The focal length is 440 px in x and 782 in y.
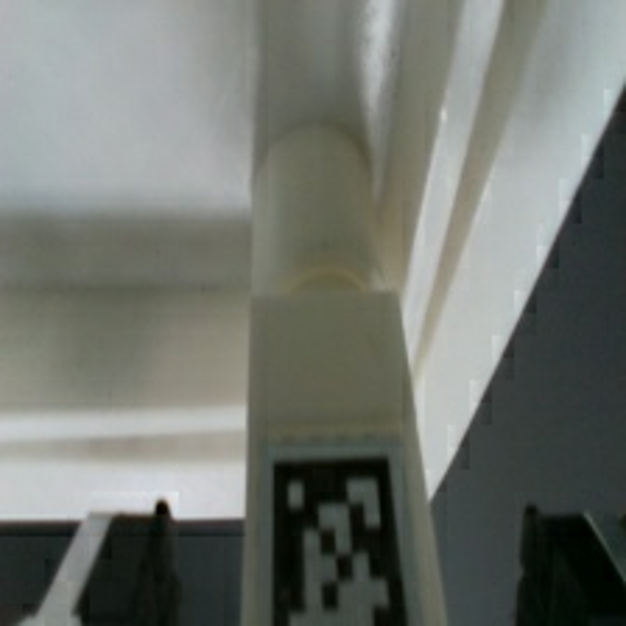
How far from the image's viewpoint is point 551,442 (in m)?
0.20

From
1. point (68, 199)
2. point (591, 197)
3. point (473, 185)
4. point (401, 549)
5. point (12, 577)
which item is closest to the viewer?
point (401, 549)

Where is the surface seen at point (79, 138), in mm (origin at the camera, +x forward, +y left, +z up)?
(111, 60, 24)

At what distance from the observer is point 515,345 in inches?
6.68

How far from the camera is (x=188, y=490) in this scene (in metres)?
0.14

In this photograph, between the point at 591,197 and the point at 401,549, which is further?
the point at 591,197

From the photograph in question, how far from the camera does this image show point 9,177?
0.373 ft

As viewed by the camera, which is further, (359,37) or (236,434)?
(236,434)

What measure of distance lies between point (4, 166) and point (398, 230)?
0.10 metres

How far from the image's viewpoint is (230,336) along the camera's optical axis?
132 mm

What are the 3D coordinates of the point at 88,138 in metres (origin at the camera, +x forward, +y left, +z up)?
(0.111, 0.058, 0.024)

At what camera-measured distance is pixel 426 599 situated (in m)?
0.07

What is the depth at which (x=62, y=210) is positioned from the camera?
0.12m

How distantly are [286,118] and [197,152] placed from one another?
2.4 cm

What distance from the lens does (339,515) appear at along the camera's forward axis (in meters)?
0.08

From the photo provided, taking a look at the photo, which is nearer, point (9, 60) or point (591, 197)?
point (9, 60)

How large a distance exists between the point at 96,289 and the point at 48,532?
0.11m

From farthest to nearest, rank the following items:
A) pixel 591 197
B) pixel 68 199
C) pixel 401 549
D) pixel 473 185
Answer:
pixel 591 197 > pixel 68 199 > pixel 473 185 > pixel 401 549

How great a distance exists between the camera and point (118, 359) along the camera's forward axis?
12.3 centimetres

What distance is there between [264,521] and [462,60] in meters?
0.06

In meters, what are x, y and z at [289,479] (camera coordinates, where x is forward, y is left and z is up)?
(0.081, 0.005, -0.018)

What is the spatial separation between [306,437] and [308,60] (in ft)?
0.17

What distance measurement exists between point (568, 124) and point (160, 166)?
3.78 inches
